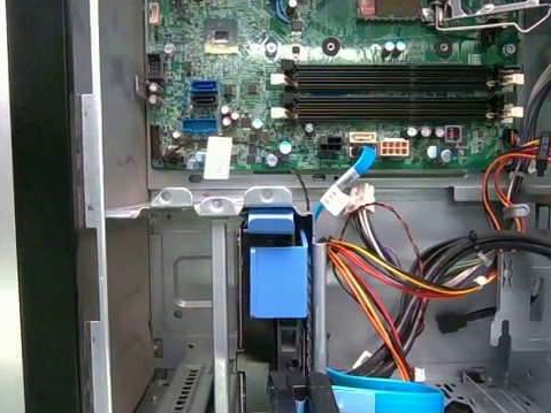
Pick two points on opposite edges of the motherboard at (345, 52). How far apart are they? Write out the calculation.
Physical span ≈ 24.2 cm
Endpoints: (147, 52), (518, 52)
Apparent span = 518 - 147 = 371 px
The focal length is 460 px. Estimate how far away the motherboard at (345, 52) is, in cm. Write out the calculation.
Depth = focal length × physical span / apparent span = 460 × 24.2 / 371 = 30.0 cm
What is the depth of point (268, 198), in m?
0.162
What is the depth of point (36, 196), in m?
0.146
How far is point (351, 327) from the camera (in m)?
0.325
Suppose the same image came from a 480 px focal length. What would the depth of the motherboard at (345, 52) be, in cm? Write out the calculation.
Depth = focal length × physical span / apparent span = 480 × 24.2 / 371 = 31.3 cm
